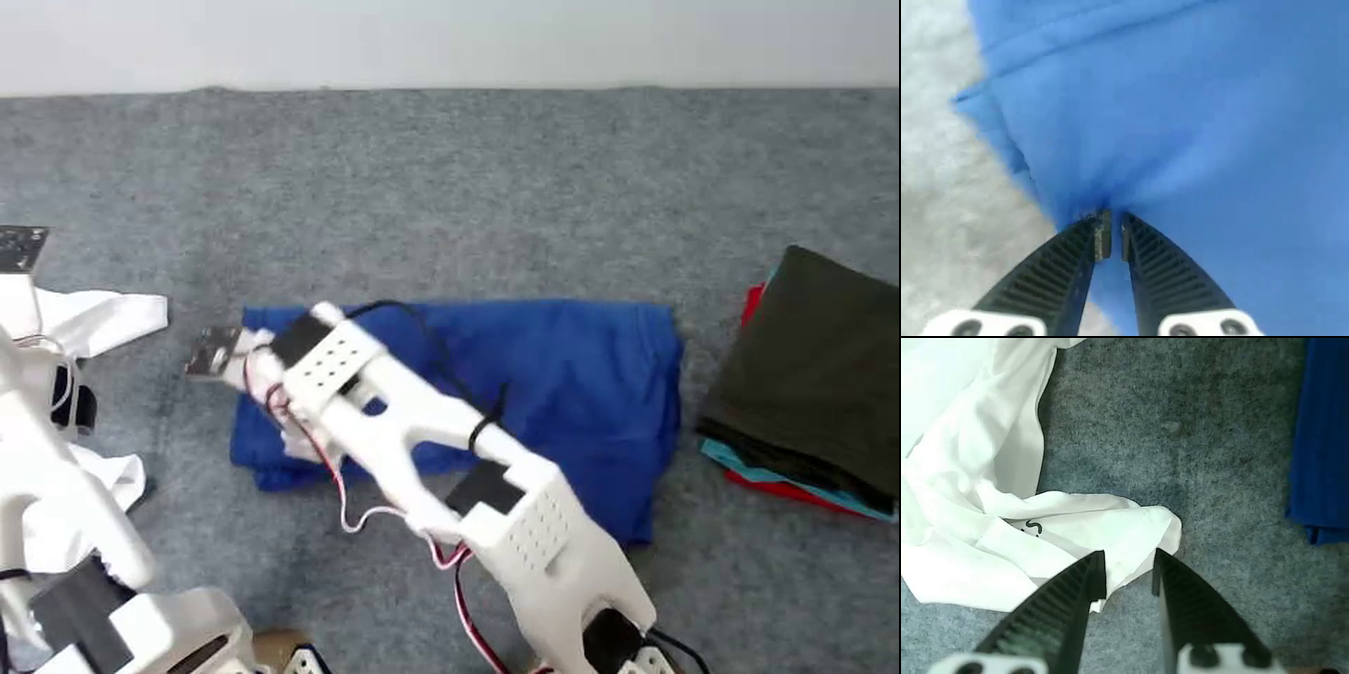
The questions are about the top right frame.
Checking: how far is the half-folded blue shirt seen at (1215, 104) from my camera right now? (in millimeters) No need to be exact.
108 mm

How far does the surface at (1269, 324) lie from the point of view of this shot? (in millimeters) No need to be exact.
158 mm

What's the distance from my viewpoint to the surface at (956, 134)? (in millimeters) No need to be exact.
112 mm

which one closer to camera, the surface at (992, 160) or the surface at (952, 304)?
The surface at (992, 160)

Depth check: which is nearer the camera, the surface at (948, 295) or the surface at (1011, 85)?
The surface at (1011, 85)

I want to know how far the surface at (1151, 296) is from the camera. (in millimeters) No need to be exact.
87 mm

How far is it from the half-folded blue shirt seen at (1215, 104) over to the surface at (1011, 85)? (in millimeters) No need to be exact.
67 mm

Please determine how far apart the surface at (948, 295) and the surface at (956, 134) are. (in millimeters) No need to be exact.
87 mm

